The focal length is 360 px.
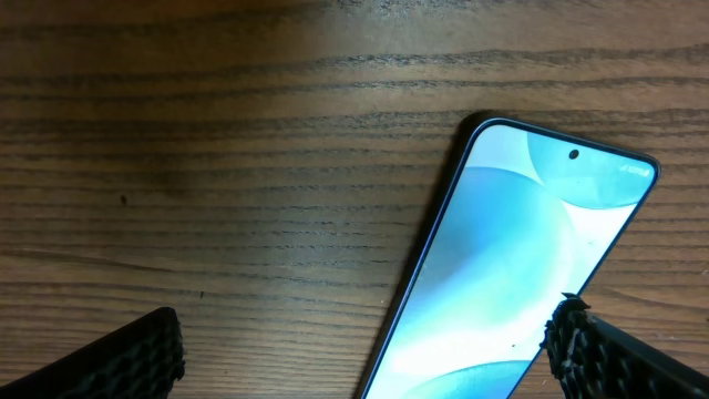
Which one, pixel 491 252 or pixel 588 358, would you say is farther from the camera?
pixel 491 252

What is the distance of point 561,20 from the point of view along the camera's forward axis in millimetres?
107

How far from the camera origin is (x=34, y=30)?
9.1 cm

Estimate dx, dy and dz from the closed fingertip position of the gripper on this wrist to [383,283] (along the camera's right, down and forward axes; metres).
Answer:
(0.012, -0.001, 0.048)

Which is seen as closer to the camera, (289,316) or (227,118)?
(227,118)

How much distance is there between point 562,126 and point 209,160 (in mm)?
117

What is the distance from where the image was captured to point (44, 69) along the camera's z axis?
95 mm

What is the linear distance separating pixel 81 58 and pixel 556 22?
0.135m

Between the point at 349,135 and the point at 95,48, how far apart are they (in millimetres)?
72

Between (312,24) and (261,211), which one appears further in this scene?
(261,211)

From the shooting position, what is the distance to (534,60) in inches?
4.37

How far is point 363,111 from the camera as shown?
111 millimetres

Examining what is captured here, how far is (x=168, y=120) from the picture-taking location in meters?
0.105

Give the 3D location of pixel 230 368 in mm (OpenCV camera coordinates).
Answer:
(-54, 72, 154)

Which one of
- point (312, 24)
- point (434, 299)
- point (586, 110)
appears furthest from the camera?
point (434, 299)

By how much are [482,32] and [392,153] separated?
0.145ft

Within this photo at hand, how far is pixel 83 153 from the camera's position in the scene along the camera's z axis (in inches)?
4.17

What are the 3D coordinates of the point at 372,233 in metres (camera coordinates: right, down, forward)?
(0.006, 0.012, 0.132)

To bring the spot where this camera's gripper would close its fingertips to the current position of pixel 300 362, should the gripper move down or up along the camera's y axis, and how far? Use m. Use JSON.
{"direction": "down", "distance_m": 0.038}

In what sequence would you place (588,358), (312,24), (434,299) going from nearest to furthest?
(588,358), (312,24), (434,299)

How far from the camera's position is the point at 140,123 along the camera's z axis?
104mm

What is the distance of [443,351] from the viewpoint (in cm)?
15.6

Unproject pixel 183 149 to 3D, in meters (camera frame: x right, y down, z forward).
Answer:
(-0.052, -0.016, 0.109)

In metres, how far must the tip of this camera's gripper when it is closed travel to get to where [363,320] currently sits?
0.059

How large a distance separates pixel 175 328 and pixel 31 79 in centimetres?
7.7

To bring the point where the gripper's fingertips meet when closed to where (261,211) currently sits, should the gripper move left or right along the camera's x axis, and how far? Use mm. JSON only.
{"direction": "left", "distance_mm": 31}

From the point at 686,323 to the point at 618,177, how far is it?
0.391 ft
